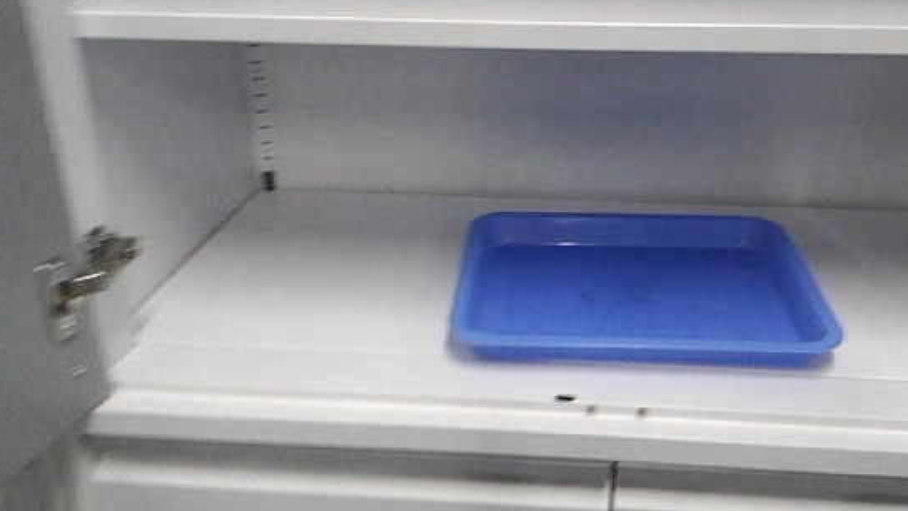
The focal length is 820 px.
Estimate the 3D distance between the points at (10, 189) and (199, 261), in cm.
33.0
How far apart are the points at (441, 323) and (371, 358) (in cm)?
8.0
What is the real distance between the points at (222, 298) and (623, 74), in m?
0.508
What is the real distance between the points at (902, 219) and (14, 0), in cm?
89.5
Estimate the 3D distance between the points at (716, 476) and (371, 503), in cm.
28.3
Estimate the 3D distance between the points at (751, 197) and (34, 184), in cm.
75.4
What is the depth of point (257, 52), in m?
0.979
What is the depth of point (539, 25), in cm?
58.8
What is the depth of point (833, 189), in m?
0.997
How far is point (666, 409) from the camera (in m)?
0.640
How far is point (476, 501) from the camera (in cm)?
67.0
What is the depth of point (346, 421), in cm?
64.7
